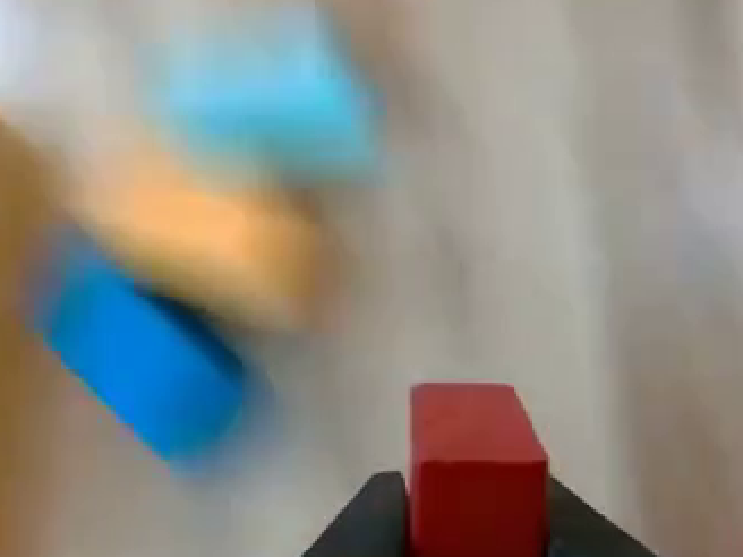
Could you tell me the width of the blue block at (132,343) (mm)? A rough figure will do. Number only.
35
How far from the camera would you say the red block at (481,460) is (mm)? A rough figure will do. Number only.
76
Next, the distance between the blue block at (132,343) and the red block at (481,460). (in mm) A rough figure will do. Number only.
153
